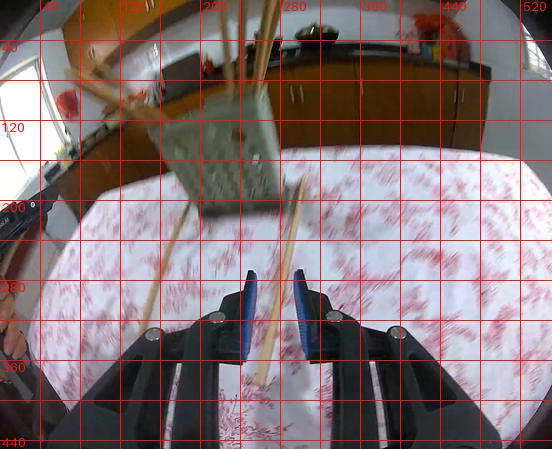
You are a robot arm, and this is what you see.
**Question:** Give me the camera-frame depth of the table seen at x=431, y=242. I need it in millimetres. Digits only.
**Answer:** 181

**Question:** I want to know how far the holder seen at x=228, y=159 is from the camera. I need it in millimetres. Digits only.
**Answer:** 216

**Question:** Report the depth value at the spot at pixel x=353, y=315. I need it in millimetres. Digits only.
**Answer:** 155

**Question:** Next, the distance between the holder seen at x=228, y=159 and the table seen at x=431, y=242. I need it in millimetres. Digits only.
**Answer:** 237

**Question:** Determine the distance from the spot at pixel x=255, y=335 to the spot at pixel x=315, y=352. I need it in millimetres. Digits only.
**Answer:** 112

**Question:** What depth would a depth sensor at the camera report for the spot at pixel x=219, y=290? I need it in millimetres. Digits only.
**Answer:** 199

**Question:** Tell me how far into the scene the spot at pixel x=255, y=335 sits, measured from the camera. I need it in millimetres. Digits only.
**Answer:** 162

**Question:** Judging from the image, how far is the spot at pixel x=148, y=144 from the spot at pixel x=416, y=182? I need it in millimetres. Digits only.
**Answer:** 1804

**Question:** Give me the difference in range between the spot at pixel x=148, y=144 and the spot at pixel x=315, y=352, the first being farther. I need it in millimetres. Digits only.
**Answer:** 1357

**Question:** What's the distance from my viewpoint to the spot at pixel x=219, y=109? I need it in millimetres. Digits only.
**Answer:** 171

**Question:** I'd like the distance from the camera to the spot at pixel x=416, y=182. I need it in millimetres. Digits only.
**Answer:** 250

